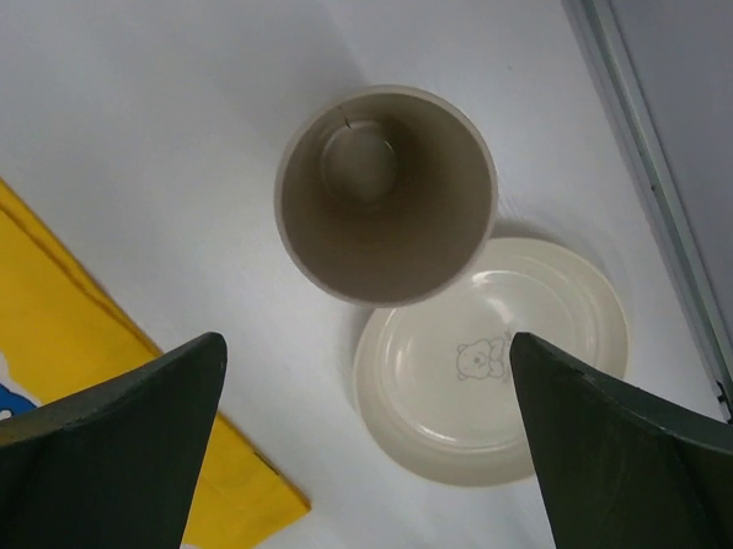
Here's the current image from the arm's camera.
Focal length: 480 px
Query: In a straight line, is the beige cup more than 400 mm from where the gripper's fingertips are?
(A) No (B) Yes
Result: A
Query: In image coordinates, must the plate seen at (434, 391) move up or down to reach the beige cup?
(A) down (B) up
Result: B
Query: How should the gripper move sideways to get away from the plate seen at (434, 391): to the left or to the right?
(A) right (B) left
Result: B
